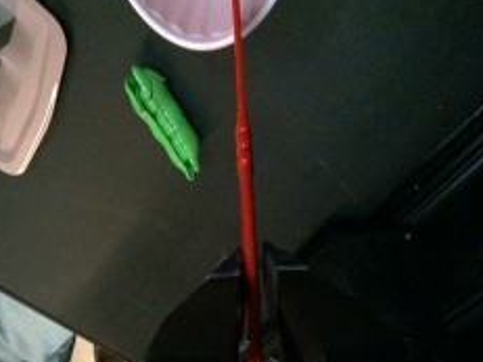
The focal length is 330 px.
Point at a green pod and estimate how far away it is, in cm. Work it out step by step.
Pixel: (153, 101)
Edges: (151, 130), (180, 113)
Size in the image = sqrt((180 - 151)^2 + (130 - 113)^2) = 34 px
Actual size: about 2.9 cm
Distance from the camera = focal length * actual size / size in the image = 330 * 2.9 / 34 = 28.1 cm
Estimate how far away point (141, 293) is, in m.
0.440
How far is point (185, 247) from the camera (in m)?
0.399
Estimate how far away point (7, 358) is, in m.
0.689
